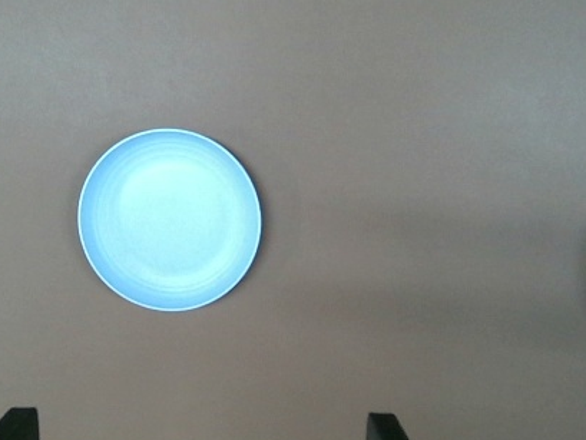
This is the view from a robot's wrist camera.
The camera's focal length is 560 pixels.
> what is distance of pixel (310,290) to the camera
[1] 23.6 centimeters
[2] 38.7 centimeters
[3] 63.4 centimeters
3
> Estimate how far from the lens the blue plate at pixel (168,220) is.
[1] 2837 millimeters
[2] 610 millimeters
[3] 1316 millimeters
2
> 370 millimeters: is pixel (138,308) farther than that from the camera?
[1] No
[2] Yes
2
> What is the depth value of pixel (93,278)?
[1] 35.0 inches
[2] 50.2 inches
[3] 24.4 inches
3
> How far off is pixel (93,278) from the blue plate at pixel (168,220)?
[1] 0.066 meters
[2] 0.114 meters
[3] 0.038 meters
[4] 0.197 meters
2
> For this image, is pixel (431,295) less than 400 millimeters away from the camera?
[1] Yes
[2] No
2
